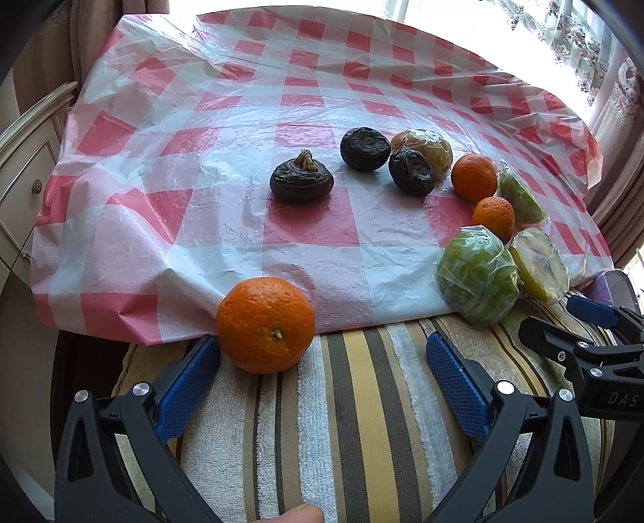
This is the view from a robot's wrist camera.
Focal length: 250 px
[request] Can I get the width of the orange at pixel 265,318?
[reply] ~3.8 centimetres
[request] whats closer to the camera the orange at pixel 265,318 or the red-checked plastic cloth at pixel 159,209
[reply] the orange
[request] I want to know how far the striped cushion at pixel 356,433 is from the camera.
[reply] ~8.4 centimetres
